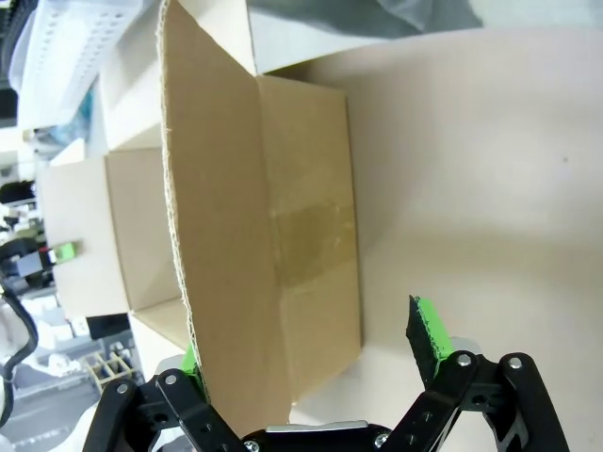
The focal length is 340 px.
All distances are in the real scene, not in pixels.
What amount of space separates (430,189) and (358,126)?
8.3cm

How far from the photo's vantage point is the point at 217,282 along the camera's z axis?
0.454ft

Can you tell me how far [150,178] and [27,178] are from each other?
554.1cm

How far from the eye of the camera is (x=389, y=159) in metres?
0.27

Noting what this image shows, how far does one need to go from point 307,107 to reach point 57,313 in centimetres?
307.1

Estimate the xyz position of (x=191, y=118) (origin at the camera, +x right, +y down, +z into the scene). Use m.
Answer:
(-0.043, -0.045, 0.126)

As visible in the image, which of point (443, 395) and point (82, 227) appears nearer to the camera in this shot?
point (443, 395)

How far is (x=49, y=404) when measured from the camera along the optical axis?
3207 millimetres

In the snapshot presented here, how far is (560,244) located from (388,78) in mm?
182

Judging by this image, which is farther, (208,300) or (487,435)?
(487,435)

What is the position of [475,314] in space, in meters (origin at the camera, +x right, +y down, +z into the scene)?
(0.136, 0.064, 0.242)

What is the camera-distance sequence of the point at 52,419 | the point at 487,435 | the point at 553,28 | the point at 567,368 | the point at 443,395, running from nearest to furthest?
the point at 443,395
the point at 553,28
the point at 567,368
the point at 487,435
the point at 52,419

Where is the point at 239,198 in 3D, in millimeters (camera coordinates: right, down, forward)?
(-31, -17, 168)

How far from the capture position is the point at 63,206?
43.6 centimetres

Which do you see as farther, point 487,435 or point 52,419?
point 52,419

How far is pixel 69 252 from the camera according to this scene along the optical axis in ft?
1.46

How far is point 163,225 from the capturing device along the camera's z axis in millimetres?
522

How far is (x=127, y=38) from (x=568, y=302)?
1.679 feet

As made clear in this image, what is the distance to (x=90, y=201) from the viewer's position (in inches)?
17.38

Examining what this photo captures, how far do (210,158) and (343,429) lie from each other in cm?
11.4

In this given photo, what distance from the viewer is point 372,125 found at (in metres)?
0.27

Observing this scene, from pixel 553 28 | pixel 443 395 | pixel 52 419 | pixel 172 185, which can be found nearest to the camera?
pixel 443 395

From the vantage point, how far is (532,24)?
0.17 metres
